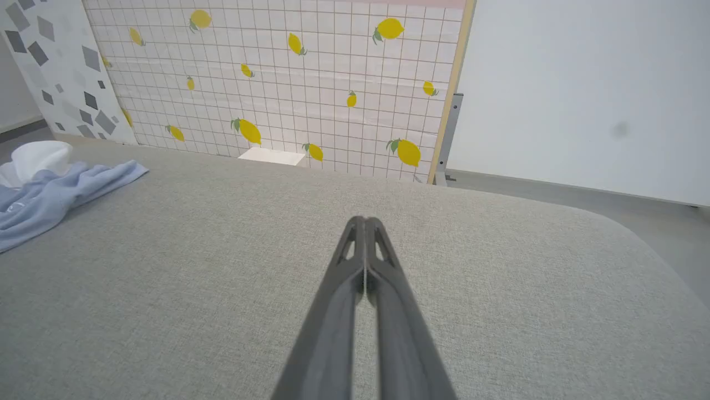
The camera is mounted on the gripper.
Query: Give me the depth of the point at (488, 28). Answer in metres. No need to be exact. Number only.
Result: 0.81
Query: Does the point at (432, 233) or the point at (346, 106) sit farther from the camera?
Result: point at (346, 106)
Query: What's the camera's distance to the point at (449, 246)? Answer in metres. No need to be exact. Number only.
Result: 0.31
